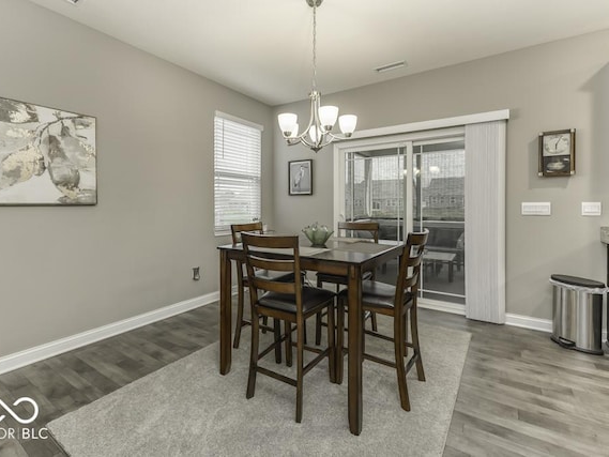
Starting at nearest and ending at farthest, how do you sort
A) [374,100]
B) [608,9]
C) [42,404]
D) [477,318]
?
[42,404] < [608,9] < [477,318] < [374,100]

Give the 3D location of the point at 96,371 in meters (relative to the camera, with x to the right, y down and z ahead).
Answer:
(-1.54, 1.06, 2.34)

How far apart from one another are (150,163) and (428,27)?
2953 millimetres

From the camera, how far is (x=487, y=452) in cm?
163

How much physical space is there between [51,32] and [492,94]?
4095 millimetres

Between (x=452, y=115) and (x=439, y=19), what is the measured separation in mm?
1125

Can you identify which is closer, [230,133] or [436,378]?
[436,378]

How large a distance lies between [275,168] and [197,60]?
6.53ft

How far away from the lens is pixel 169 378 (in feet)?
7.44

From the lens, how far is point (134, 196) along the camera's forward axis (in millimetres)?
3218

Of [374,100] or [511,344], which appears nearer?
[511,344]

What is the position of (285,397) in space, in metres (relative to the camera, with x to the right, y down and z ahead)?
(-0.13, 1.07, 2.06)

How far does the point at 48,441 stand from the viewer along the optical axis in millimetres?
1643

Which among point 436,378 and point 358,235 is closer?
point 436,378

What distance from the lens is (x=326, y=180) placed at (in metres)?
4.61

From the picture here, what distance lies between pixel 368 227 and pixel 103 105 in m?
2.74

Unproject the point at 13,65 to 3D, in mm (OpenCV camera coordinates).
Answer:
(-2179, -1217, 2344)

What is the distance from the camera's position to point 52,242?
261 cm

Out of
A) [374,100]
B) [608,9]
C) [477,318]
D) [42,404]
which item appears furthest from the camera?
[374,100]

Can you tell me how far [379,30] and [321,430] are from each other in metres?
3.14

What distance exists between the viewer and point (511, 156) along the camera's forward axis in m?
3.38

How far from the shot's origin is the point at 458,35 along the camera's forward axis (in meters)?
3.05

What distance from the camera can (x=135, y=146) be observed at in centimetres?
320
